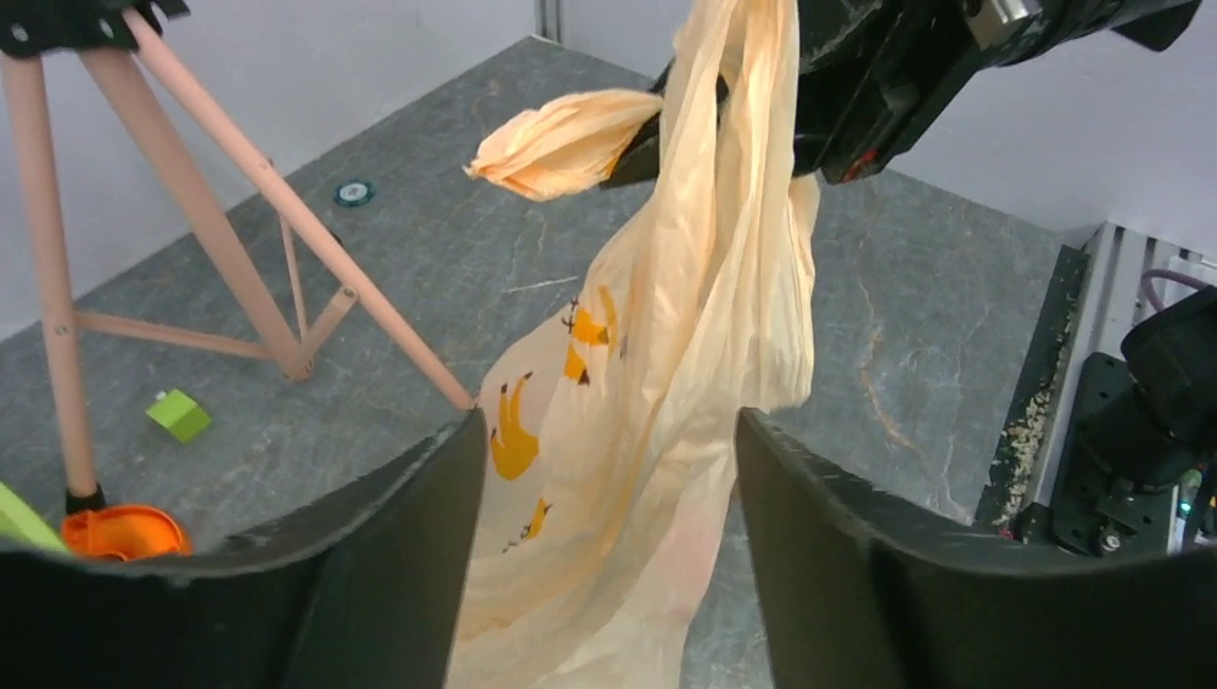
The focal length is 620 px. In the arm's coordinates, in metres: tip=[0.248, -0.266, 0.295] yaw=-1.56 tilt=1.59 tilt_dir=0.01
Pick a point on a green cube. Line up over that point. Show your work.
Green cube: pixel (175, 412)
Going straight down, the gripper lands at: (608, 688)
Error right in the image ~ -0.306 m
Error up in the image ~ 0.165 m
Image right, in the arm's axes = (cos(yaw), sin(yaw)) = (cos(-1.56), sin(-1.56)) = (0.011, -1.000)
Image up, in the arm's axes = (-sin(yaw), cos(yaw)) = (1.000, 0.011)
Move = error right * image right + error up * image up = -0.306 * (0.011, -1.000) + 0.165 * (1.000, 0.011) = (0.162, 0.308) m
New position = tip + move = (0.248, -0.266) + (0.162, 0.308) = (0.410, 0.042) m
Distance to move = sqrt(0.162**2 + 0.308**2) = 0.348 m
Lined up already (within 0.02 m)? 0.348 >= 0.02, so no
